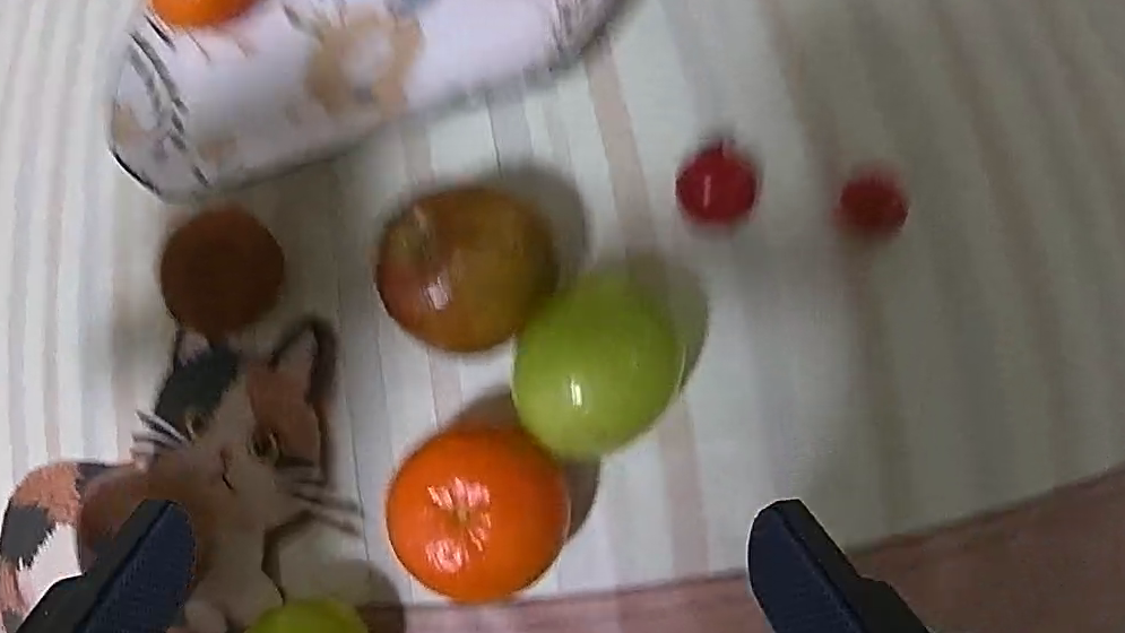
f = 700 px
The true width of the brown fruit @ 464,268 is 5.9 centimetres.
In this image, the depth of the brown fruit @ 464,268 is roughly 22.5 centimetres.
